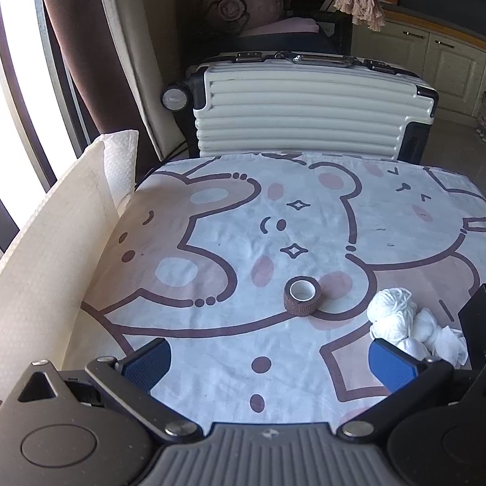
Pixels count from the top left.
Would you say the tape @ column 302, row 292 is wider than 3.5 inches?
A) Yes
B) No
B
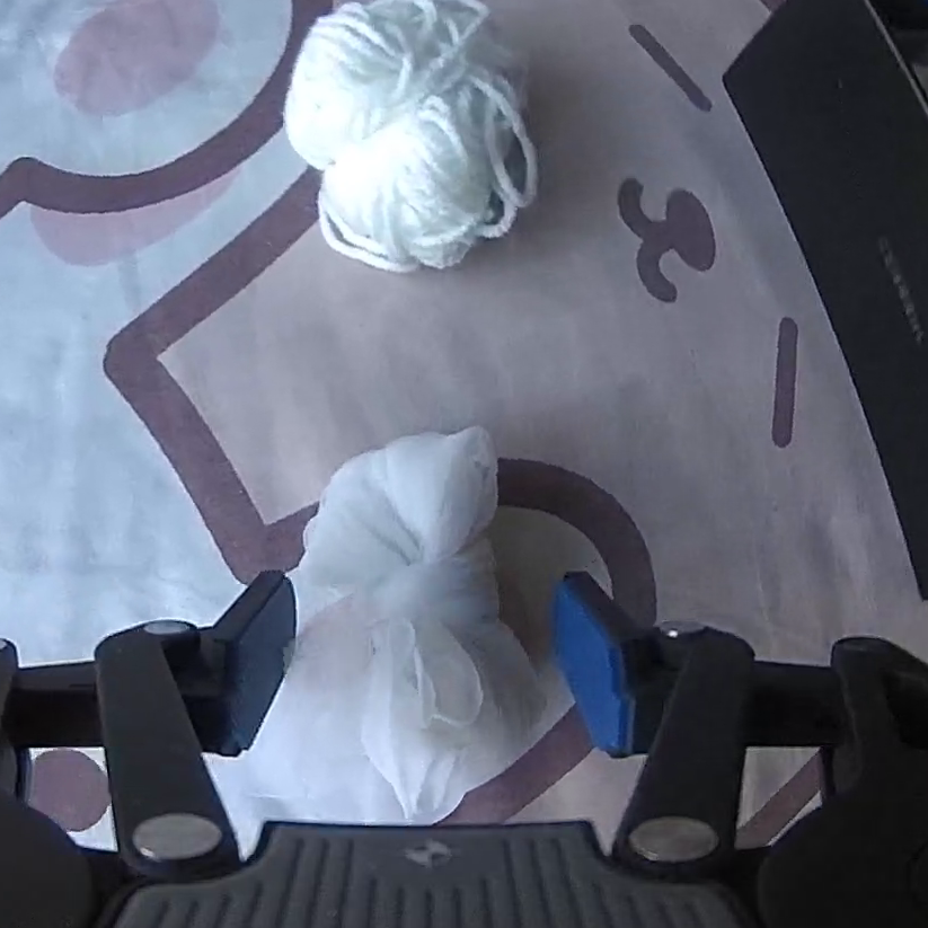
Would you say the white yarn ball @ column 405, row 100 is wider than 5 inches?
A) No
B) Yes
A
